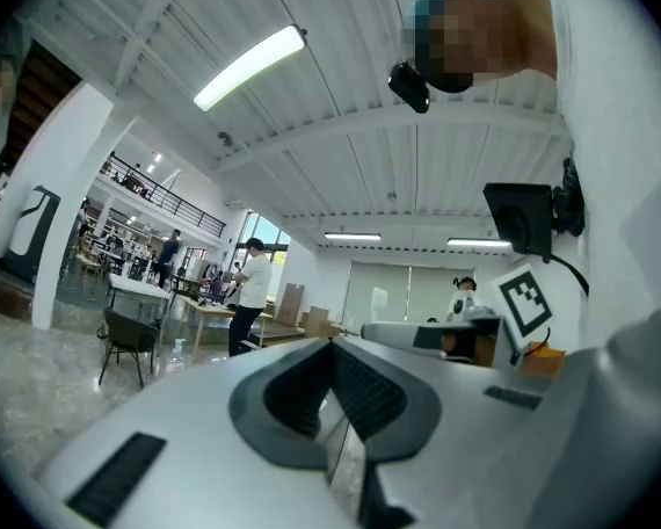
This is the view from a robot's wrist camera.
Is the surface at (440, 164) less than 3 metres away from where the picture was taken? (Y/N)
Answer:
Y
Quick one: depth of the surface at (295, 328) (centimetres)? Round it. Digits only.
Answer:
470
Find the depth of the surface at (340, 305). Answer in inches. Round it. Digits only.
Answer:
181
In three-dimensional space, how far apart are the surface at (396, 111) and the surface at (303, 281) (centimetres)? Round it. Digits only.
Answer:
452
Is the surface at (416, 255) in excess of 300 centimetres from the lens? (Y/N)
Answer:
Y
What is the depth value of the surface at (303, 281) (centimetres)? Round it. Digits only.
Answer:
506
